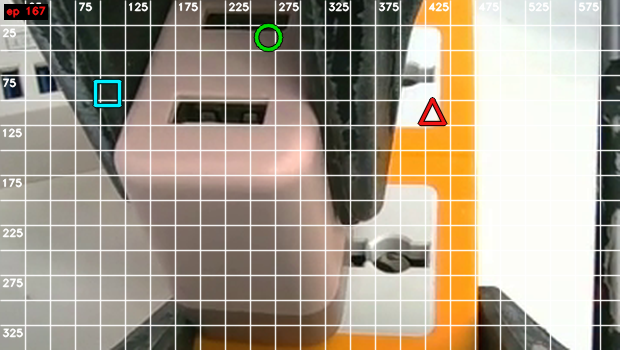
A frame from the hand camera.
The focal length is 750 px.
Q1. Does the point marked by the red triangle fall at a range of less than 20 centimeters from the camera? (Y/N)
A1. Y

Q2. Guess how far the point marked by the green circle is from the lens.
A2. Around 10.5 centimeters

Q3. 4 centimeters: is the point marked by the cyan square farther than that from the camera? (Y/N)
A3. Y

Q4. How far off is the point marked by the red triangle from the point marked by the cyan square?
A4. Around 8.0 centimeters

